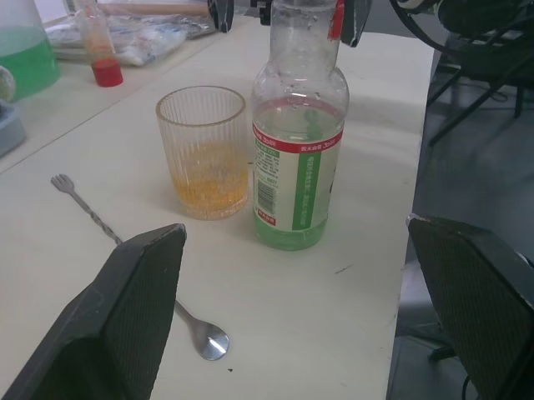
the little yellow-orange liquid near x=210, y=179 span across: 0.062 metres
